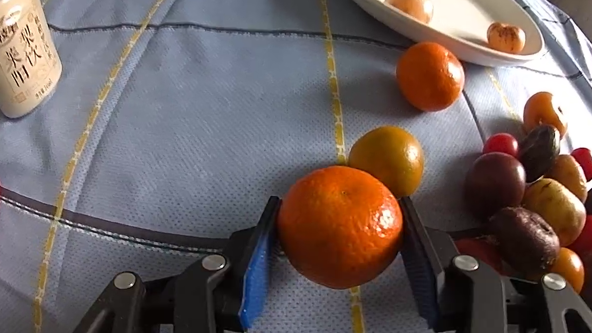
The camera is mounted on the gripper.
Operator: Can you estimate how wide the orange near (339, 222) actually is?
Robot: Something like 4.3 cm.
